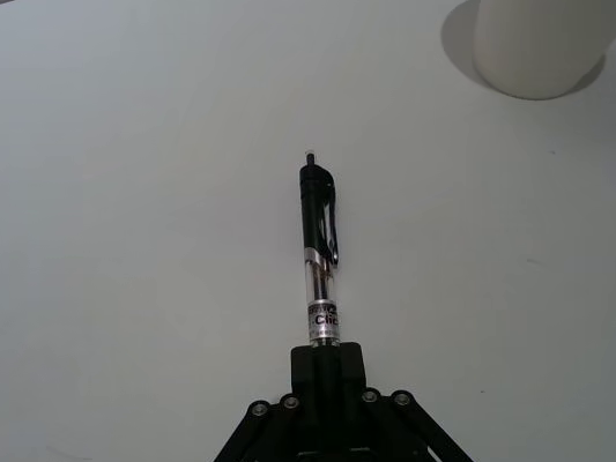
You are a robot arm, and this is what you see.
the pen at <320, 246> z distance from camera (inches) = 7.2
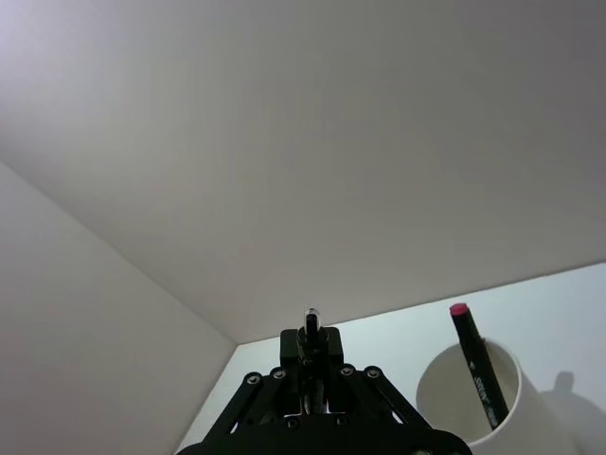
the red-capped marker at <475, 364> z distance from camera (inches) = 10.9
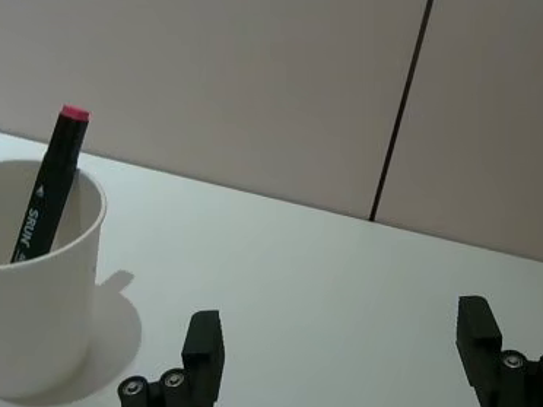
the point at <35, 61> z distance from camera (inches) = 19.8
